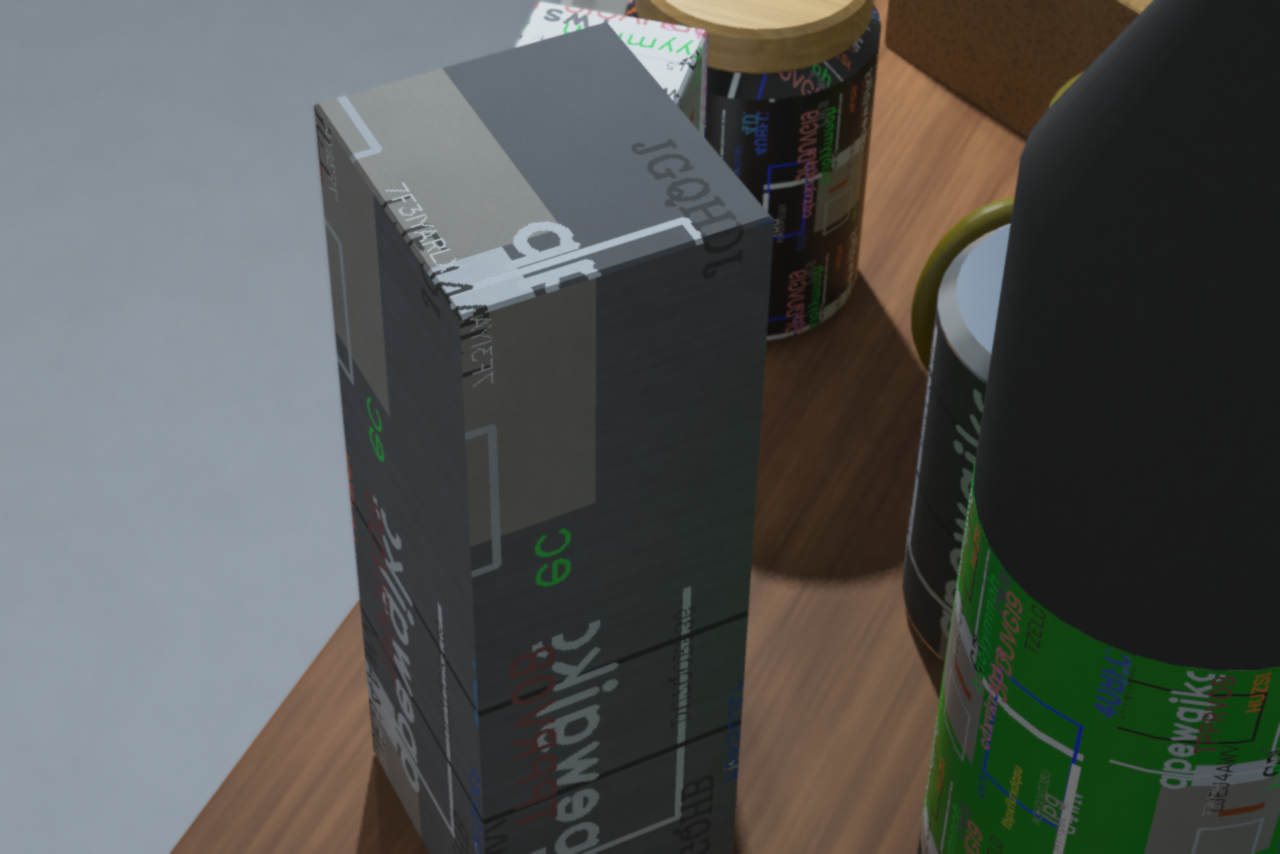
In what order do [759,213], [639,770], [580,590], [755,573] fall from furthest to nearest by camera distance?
1. [755,573]
2. [639,770]
3. [580,590]
4. [759,213]

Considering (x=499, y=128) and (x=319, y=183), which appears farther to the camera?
(x=319, y=183)

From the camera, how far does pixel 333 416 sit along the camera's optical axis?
5.880 ft

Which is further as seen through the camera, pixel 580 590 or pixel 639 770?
pixel 639 770

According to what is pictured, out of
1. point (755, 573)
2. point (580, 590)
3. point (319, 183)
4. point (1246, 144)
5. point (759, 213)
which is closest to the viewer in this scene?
point (1246, 144)

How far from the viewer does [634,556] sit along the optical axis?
1.766 feet

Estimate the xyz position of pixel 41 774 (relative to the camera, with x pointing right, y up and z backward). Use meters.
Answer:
(-0.364, -0.211, -1.565)

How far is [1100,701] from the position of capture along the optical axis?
495mm

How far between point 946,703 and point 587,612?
80 mm

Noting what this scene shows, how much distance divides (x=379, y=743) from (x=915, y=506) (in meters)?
0.15

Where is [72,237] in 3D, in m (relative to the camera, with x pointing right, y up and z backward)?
(-0.425, 0.142, -1.926)

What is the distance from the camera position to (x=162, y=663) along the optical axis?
1.63 meters

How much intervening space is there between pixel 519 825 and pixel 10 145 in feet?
5.01

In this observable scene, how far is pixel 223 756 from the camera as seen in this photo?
1.58 meters

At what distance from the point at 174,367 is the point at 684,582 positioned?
4.332 ft

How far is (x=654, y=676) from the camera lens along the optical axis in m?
0.57

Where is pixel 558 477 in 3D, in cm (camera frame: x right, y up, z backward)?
(-1.6, -1.0, -51.1)

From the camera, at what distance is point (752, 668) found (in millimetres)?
682

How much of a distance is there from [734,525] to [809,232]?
0.21 metres

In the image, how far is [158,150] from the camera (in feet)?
6.57

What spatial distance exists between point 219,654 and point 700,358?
1.17 m

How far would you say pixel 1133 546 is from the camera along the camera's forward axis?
46.5cm

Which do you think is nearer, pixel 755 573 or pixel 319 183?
pixel 755 573
